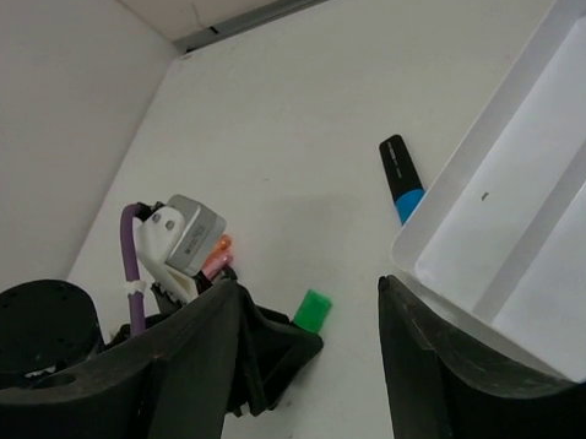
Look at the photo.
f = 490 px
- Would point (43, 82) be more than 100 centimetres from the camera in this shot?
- No.
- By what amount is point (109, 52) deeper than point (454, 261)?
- 50.1 centimetres.
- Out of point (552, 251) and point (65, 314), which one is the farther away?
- Point (552, 251).
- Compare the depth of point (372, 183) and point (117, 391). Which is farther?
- Point (372, 183).
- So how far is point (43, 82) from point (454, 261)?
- 70.9 centimetres.
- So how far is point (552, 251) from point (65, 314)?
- 29.2 centimetres.
